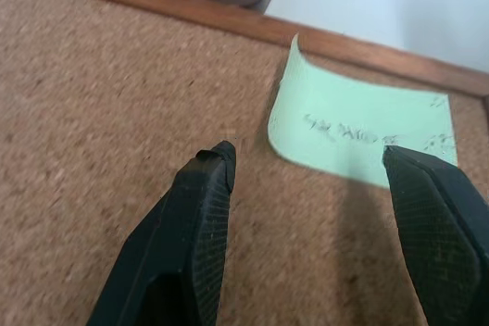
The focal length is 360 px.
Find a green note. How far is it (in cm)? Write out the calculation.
Position in the image: (332, 124)
Endpoints: (278, 92), (456, 162)
Apparent size = √((456 - 278)² + (162 - 92)²) = 191 px
Real size ≈ 6.9 cm
Depth = focal length × real size / apparent size = 360 × 6.9 / 191 = 13.0 cm
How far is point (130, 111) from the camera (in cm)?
12.2
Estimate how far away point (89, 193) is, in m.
0.101
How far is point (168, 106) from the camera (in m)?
0.126
